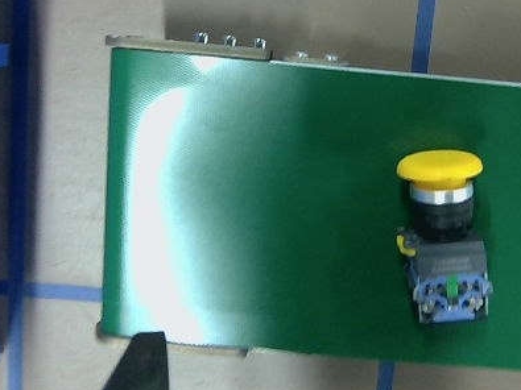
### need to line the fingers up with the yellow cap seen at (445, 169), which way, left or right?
right

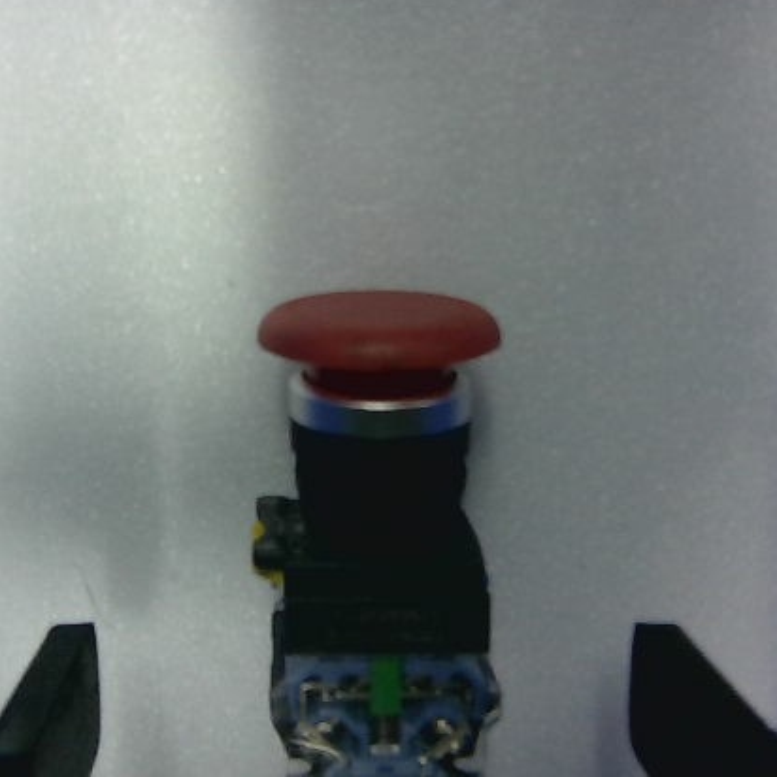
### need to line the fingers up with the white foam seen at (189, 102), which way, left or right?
left

